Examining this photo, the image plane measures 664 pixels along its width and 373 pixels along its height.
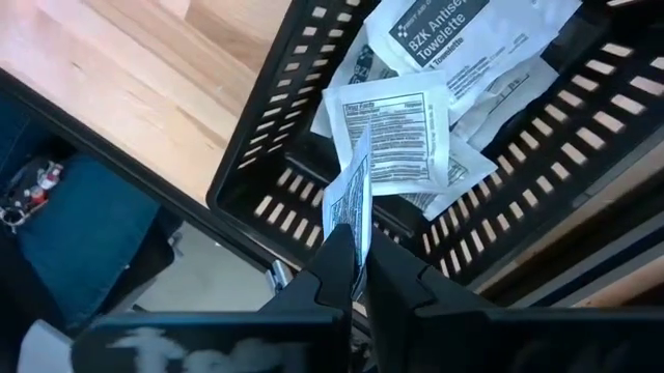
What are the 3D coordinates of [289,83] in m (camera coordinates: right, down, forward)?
(-0.015, -0.039, 0.130)

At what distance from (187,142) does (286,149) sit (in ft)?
0.21

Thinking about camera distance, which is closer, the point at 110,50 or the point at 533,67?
the point at 533,67

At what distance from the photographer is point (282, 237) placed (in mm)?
152

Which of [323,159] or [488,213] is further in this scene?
[323,159]

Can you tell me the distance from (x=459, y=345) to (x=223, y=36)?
0.542 feet

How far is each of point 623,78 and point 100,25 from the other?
9.15 inches

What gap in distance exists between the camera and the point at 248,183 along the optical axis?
0.16 meters

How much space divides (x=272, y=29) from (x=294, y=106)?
0.04m

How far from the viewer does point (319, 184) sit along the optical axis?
0.18m

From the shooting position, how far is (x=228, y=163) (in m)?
0.13

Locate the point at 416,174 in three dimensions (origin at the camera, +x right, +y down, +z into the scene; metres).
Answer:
(0.040, -0.005, 0.156)

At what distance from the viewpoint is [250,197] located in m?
0.16

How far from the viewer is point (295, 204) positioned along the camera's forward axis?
6.61 inches

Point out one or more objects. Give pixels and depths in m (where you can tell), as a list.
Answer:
- white wipe packet (352, 202)
- black tray (281, 155): 0.176 m

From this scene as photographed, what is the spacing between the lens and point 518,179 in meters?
0.14

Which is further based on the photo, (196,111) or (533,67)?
(196,111)

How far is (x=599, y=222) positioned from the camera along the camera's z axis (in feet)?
0.53
